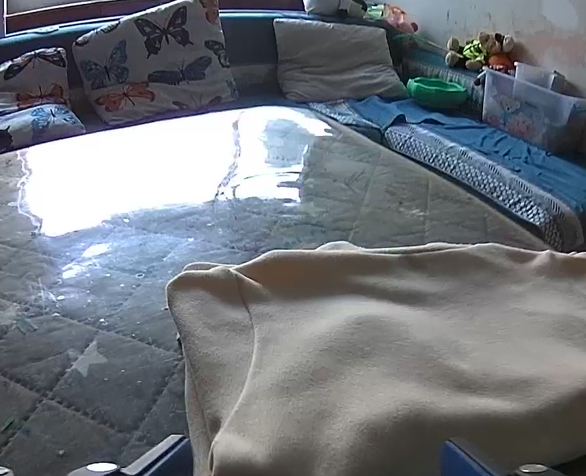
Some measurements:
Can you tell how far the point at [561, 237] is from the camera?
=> About 124.8cm
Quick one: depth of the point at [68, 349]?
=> About 22.9cm
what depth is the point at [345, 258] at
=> About 26.8cm
